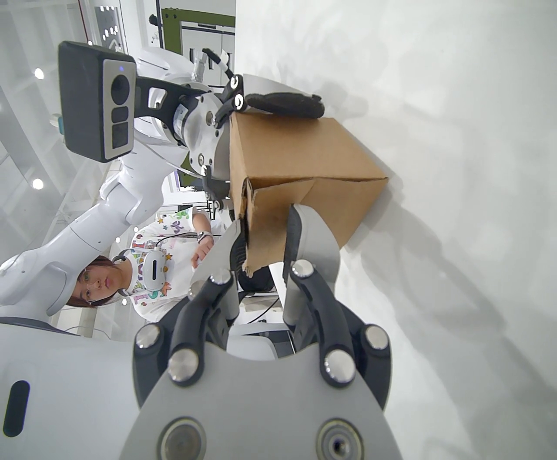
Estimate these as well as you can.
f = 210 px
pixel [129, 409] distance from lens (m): 0.307
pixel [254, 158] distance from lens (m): 0.108
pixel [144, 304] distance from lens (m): 0.779
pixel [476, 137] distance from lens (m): 0.078
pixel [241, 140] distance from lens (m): 0.118
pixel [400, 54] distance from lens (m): 0.104
